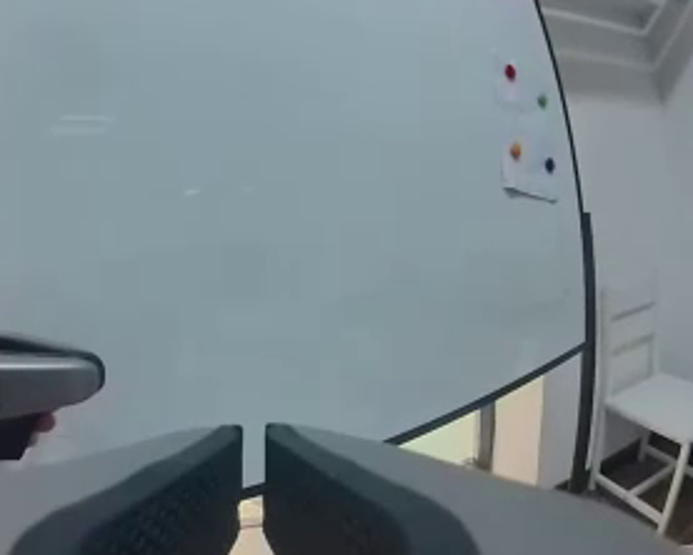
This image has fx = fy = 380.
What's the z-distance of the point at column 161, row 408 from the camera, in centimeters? About 40.4cm
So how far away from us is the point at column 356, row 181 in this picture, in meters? About 0.539m
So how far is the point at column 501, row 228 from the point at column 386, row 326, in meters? About 0.320m
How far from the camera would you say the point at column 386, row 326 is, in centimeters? About 57.8cm
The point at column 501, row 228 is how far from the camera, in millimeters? About 718mm
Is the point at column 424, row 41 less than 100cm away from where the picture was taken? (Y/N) Y
